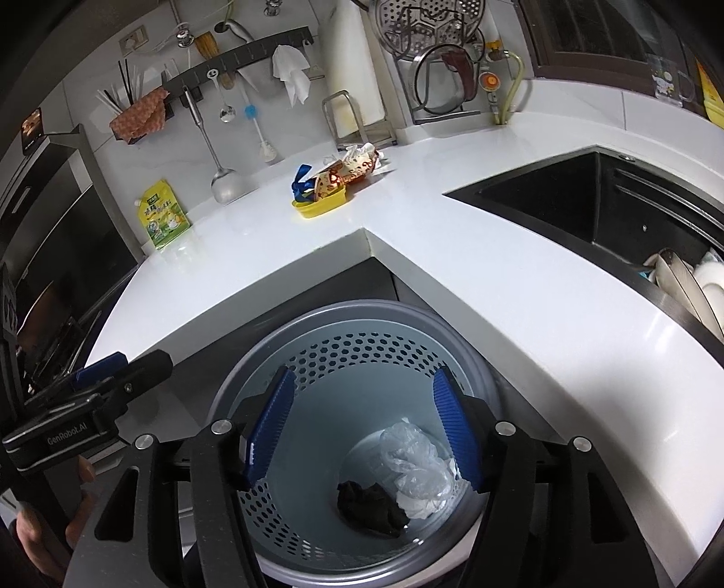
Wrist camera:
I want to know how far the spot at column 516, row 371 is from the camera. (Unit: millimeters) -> 133 mm
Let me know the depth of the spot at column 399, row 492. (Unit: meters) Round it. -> 0.33 m
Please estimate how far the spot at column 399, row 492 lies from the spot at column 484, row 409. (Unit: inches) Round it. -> 13 in
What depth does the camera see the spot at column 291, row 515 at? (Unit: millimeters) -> 242 mm
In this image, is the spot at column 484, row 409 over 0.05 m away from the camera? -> yes
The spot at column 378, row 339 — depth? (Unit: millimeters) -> 302 mm
